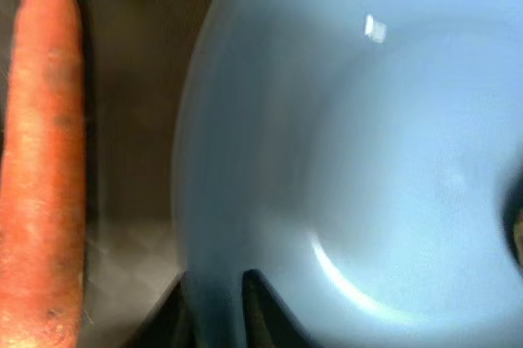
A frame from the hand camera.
Which way is the carrot at (31, 304) from the fingertips, left or right, and how far?
1) 6 centimetres right
2) 6 centimetres left
2
Where along the depth axis is the carrot at (31, 304), counting from the camera?
1) 9 centimetres
2) 18 centimetres
1
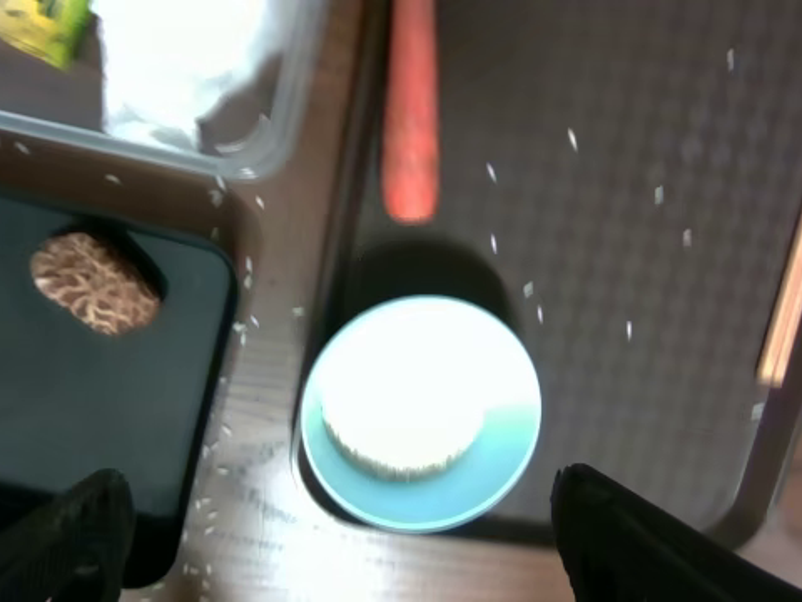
Which way is the brown tray at (685, 89) from the fingertips, left or right, and how far?
1) 19 centimetres right
2) 19 centimetres left
1
Where along the depth axis is the pale bluish-white bowl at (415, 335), counting from the camera?
1) 111 centimetres
2) 45 centimetres
3) 29 centimetres
4) 71 centimetres
3
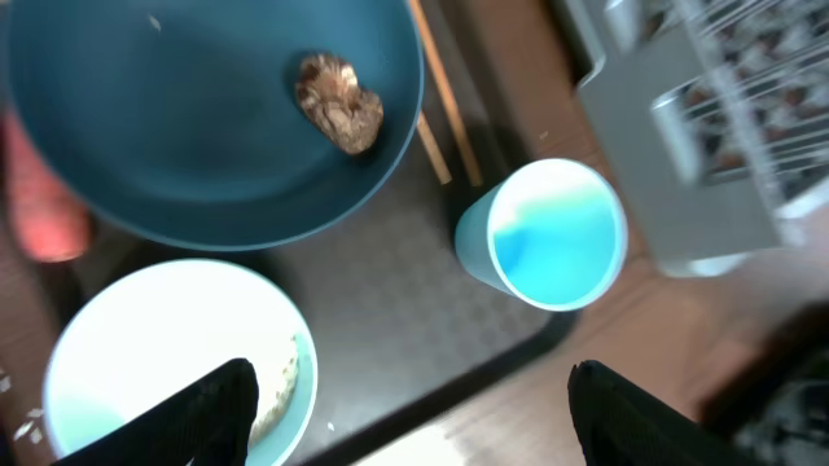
Which way is the carrot from the fingertips, left or right, and how far?
1) 18 centimetres right
2) 18 centimetres left
2
Where along the depth axis is the carrot, counting from the camera?
1) 12 centimetres
2) 21 centimetres
2
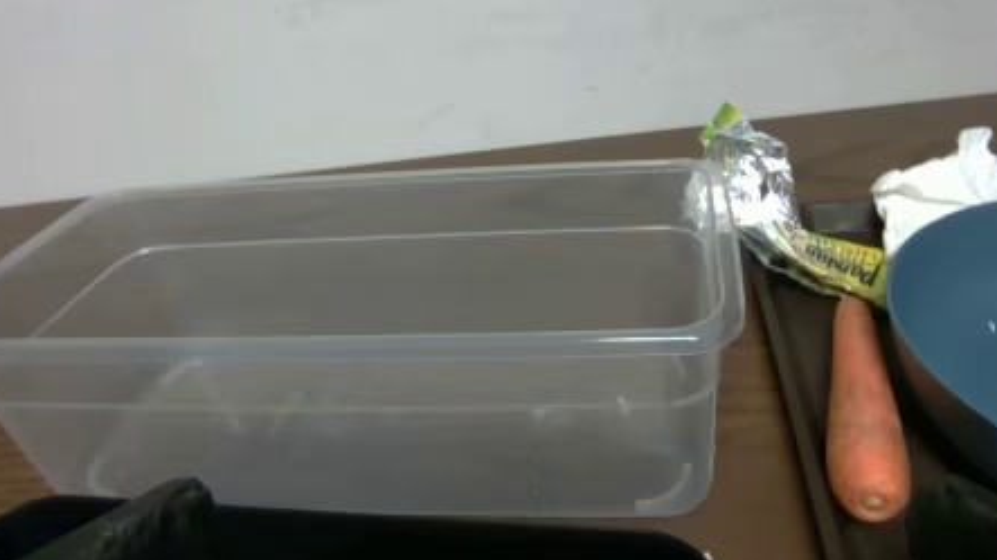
Which way is the white tissue from the fingertips, left or right, and how far?
1) 20 centimetres left
2) 20 centimetres right
2
Where along the depth axis is the carrot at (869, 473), counting from the camera?
1) 16 centimetres
2) 26 centimetres
2
